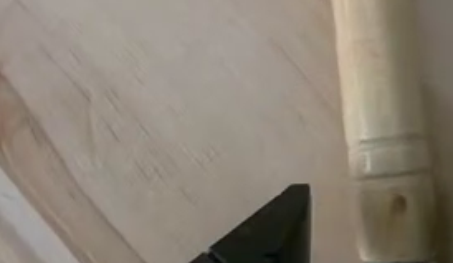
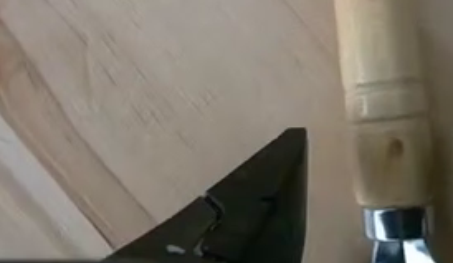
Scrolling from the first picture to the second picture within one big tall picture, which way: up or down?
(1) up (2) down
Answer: 2
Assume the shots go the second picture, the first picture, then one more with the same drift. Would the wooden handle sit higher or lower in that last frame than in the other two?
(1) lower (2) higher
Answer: 1
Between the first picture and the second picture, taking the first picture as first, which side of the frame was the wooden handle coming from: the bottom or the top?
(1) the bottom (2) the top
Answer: 1
